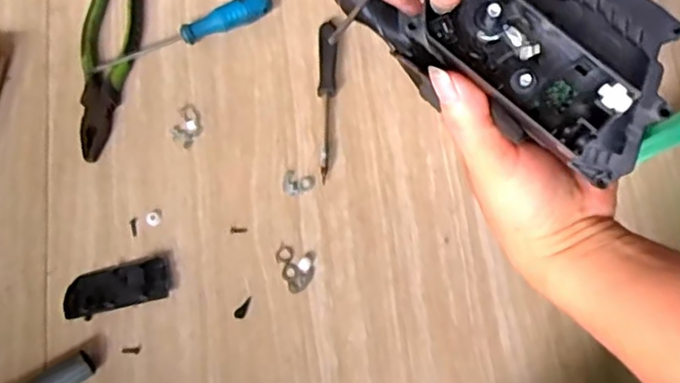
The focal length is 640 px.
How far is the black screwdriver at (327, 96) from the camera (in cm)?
65.4
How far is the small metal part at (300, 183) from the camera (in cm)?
63.6
